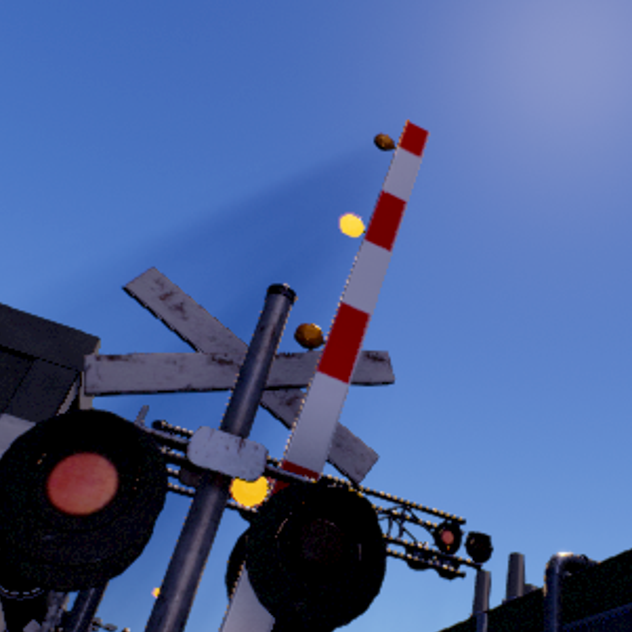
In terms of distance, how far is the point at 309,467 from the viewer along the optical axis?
13.3ft

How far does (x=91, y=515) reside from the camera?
11.0ft

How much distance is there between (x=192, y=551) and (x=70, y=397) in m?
13.9

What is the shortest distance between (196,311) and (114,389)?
76cm

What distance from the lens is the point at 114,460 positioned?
353 cm

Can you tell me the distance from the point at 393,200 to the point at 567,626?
111ft

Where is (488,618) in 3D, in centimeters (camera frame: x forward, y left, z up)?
(4037, -1081, -1874)

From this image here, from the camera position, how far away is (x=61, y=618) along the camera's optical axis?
493 inches

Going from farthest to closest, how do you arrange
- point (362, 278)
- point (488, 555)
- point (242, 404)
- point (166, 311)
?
point (488, 555) → point (362, 278) → point (166, 311) → point (242, 404)

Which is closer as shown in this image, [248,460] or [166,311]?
[248,460]

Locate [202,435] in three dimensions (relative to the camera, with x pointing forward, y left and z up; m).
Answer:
(3.83, 0.59, -0.66)

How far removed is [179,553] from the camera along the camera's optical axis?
3.56 m

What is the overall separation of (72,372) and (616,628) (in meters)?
26.5

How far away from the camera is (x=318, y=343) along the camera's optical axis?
4555 millimetres

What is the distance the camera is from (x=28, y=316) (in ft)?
55.2

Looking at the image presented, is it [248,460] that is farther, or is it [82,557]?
[248,460]

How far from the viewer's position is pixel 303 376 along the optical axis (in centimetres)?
452

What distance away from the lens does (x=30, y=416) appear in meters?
15.6

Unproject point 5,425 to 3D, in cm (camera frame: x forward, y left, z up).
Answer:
(1537, 636, -231)

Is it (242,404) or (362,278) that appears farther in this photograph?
(362,278)

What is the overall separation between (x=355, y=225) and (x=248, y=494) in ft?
7.53

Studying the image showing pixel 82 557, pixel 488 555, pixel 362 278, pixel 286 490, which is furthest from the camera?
pixel 488 555

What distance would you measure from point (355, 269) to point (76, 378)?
12837 millimetres
